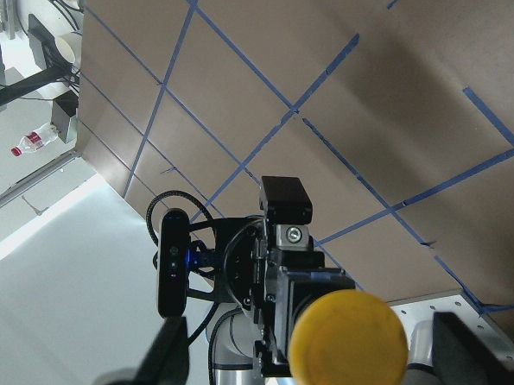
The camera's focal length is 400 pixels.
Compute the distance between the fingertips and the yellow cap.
19 mm
